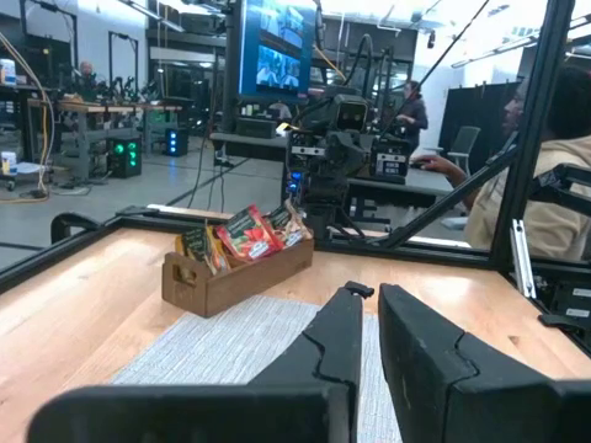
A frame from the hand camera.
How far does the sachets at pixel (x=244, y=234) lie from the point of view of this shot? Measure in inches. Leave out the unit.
22.3
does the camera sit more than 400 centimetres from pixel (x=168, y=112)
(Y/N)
Y
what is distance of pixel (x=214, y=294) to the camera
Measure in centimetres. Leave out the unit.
47.6
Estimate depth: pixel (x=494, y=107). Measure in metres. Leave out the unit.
4.062
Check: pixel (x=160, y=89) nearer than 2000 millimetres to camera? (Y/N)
N
